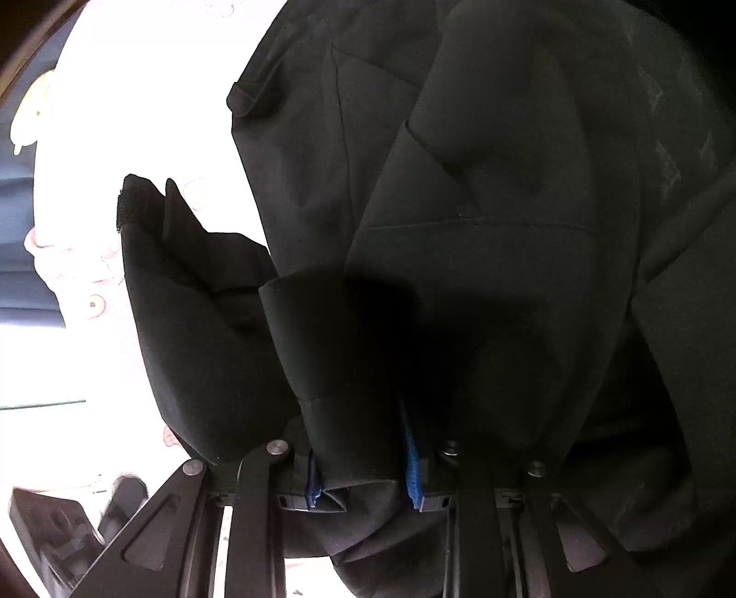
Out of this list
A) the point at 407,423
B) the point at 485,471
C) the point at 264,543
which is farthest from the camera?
the point at 407,423

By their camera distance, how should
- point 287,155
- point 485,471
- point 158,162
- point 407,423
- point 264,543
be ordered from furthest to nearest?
1. point 158,162
2. point 287,155
3. point 407,423
4. point 485,471
5. point 264,543

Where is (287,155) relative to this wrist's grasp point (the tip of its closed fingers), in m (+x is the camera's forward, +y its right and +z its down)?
(0.052, -0.060, -0.155)

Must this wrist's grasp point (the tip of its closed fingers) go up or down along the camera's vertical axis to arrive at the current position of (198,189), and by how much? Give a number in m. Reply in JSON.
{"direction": "up", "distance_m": 0.236}

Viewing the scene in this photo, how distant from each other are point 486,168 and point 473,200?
0.042 ft

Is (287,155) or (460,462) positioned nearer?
(460,462)

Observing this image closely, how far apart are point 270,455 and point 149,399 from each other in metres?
0.459

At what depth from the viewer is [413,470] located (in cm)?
8.1

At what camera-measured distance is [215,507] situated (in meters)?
0.064

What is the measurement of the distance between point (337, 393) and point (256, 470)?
0.037 metres

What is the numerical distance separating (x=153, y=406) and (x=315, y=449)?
463 mm

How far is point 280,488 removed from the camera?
7.2 cm

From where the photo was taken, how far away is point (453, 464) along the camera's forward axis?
0.074 m

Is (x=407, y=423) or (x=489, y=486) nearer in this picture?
(x=489, y=486)

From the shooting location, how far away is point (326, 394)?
89 millimetres

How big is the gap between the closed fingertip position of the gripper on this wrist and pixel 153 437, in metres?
0.452

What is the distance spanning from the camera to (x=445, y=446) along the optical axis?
8.2cm

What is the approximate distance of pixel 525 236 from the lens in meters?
0.077

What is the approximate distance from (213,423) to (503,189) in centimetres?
15.5

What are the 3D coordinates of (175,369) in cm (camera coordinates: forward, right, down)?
(11.7, -9.5, 2.7)

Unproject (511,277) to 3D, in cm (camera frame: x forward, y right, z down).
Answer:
(8.1, 4.6, -1.2)

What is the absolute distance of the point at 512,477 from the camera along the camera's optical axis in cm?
6.7

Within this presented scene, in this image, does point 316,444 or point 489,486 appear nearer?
point 489,486

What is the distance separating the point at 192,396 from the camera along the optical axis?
116 mm

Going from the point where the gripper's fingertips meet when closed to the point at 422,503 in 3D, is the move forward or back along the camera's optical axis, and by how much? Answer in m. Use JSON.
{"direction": "back", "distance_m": 0.061}

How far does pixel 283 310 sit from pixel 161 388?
97mm

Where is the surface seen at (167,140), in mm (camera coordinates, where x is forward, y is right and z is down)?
(294, -308, -271)
